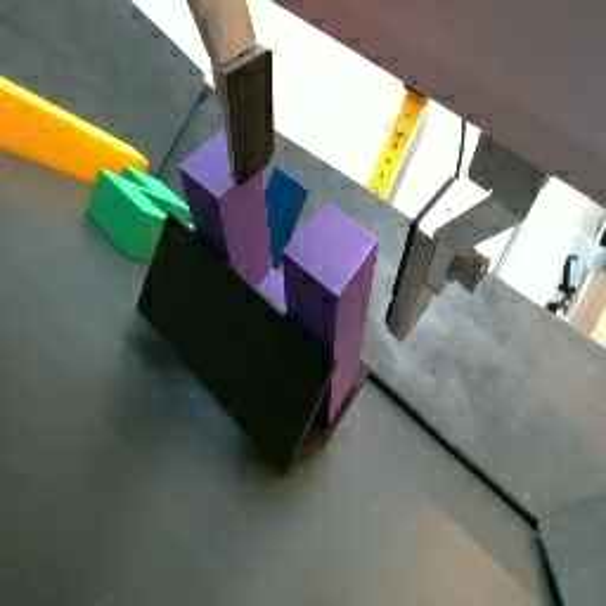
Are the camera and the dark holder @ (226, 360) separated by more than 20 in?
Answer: No
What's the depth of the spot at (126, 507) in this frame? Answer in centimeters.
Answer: 11.5 cm
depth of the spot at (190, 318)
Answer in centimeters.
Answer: 20.4 cm
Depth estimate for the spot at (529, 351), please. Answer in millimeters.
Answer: 407 mm
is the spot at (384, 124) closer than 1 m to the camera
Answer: Yes
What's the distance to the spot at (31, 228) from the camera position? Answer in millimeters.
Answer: 224 mm
